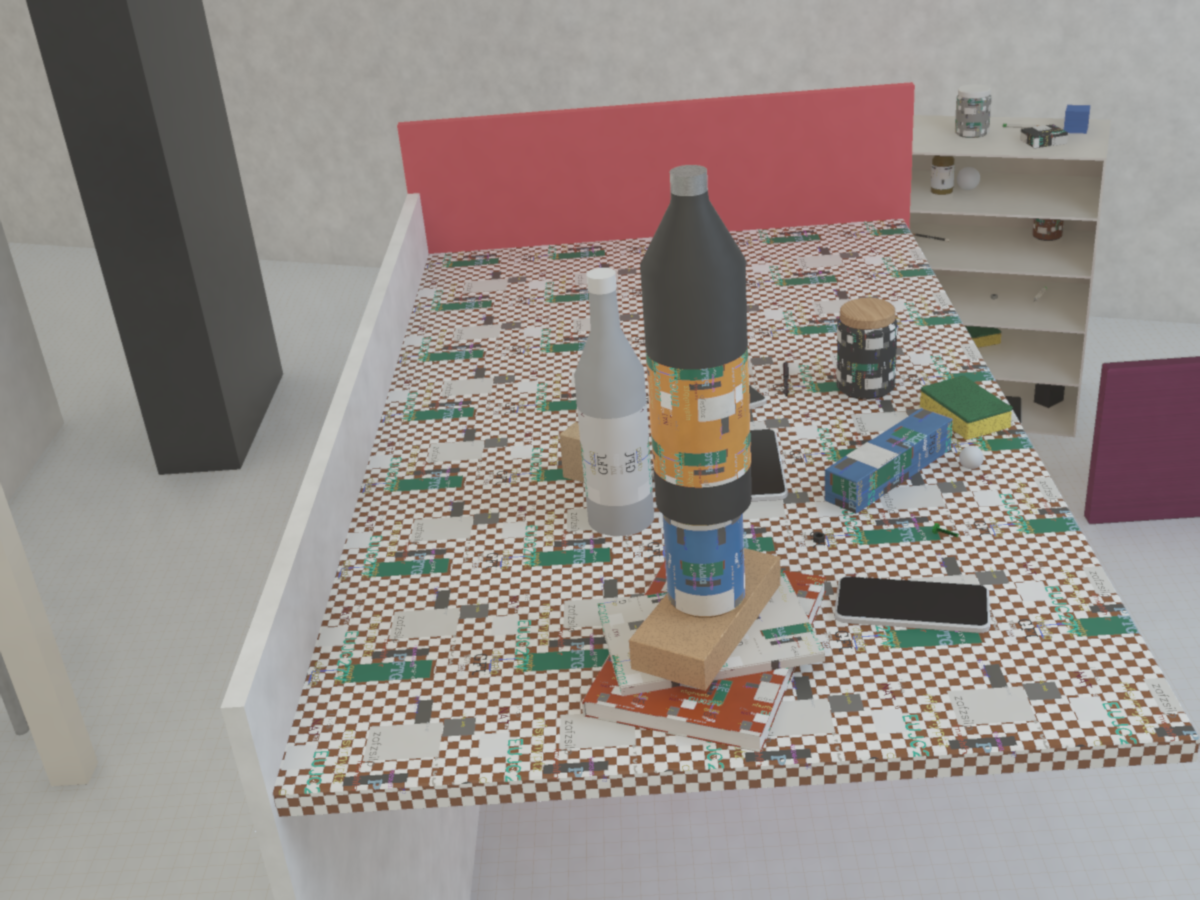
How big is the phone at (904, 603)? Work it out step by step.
Actual size ~ 14.9 cm
Edge pixels: (836, 599), (989, 609)
Size in pixels = sqrt((989 - 836)**2 + (609 - 599)**2) = 153 px
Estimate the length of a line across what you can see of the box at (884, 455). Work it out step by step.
Actual size ~ 5.9 cm
Edge pixels: (873, 438), (902, 481)
Size in pixels = sqrt((902 - 873)**2 + (481 - 438)**2) = 52 px
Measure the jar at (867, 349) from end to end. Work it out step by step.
Actual size ~ 12.9 cm
Edge pixels: (867, 298), (867, 399)
Size in pixels = 399 - 298 = 101 px
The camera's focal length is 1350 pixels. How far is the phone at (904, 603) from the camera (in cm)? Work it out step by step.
Distance = focal length * actual size / size in pixels = 1350 * 14.9 / 153 = 131.5 cm
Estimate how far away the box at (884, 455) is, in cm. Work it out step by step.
Distance = focal length * actual size / size in pixels = 1350 * 5.9 / 52 = 153.2 cm
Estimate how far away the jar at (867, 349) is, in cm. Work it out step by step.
Distance = focal length * actual size / size in pixels = 1350 * 12.9 / 101 = 172.4 cm
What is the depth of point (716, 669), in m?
1.238
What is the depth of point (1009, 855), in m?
2.278
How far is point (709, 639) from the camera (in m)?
1.232
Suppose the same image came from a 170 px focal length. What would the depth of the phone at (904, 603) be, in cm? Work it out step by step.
Distance = focal length * actual size / size in pixels = 170 * 14.9 / 153 = 16.6 cm
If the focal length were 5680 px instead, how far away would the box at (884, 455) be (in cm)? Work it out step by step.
Distance = focal length * actual size / size in pixels = 5680 * 5.9 / 52 = 644.5 cm
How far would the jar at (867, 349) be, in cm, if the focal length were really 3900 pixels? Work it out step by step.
Distance = focal length * actual size / size in pixels = 3900 * 12.9 / 101 = 498.1 cm
